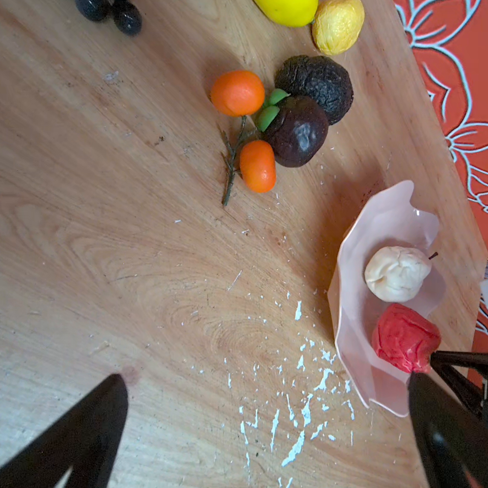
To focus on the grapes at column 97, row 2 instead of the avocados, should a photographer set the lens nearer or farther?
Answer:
nearer
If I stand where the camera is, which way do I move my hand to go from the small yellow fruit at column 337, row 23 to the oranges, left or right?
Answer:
left
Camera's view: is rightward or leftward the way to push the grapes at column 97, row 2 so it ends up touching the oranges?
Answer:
rightward
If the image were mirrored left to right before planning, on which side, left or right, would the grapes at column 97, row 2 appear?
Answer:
right
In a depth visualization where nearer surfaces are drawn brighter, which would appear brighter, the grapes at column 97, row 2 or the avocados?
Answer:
the grapes
